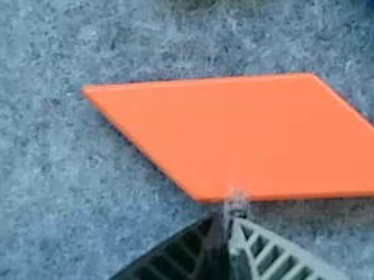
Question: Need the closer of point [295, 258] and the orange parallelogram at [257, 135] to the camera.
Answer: Point [295, 258].

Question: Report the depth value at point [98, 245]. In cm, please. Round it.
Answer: Around 14 cm.

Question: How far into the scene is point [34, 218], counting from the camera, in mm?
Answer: Around 144 mm.

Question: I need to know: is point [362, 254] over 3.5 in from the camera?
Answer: Yes.

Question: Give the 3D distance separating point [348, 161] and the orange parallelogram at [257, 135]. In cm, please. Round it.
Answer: Around 2 cm.

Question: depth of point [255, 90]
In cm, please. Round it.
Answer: Around 13 cm.

